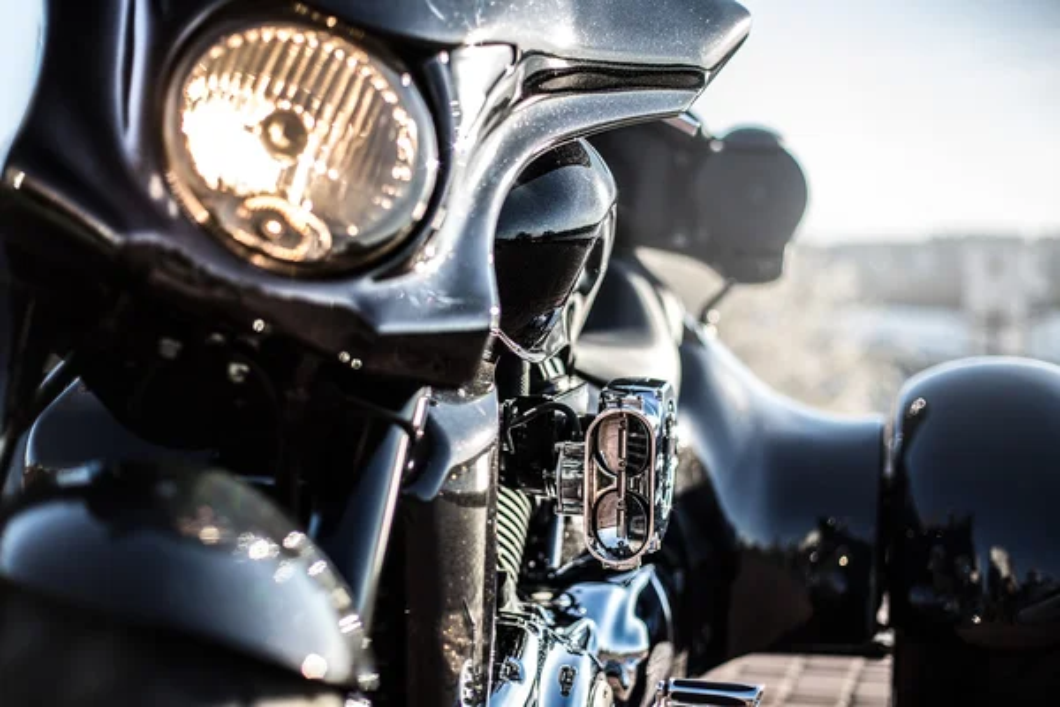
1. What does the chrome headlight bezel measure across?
The chrome headlight bezel is approximately 0.18 meters in width.
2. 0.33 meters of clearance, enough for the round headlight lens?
Yes.
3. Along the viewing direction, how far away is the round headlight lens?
The scene depth at the round headlight lens is 1.35 meters.
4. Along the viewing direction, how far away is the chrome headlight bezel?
The chrome headlight bezel appears at a camera distance of 1.35 meters.
